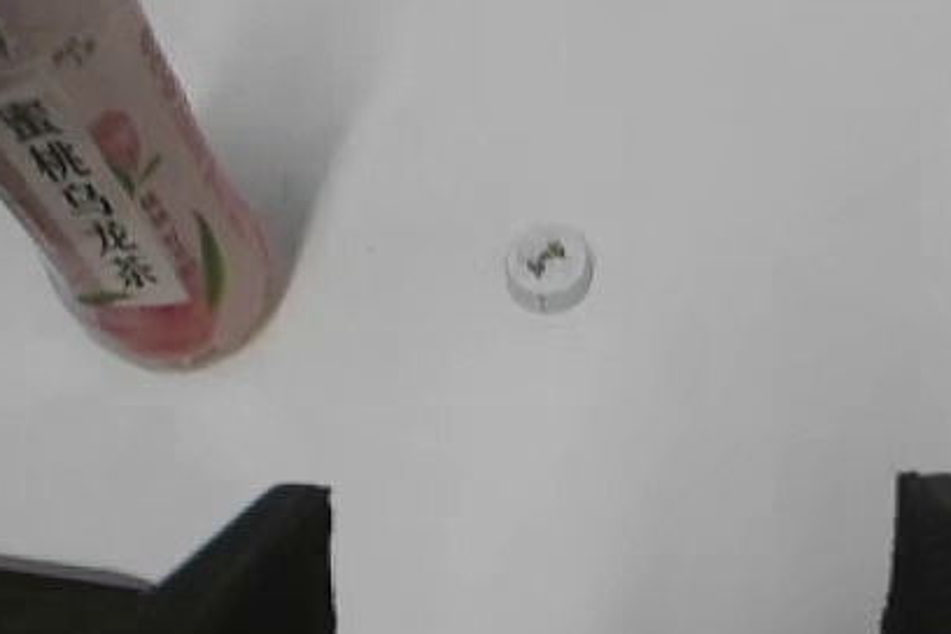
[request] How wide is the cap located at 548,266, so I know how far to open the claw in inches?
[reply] 1.2 inches
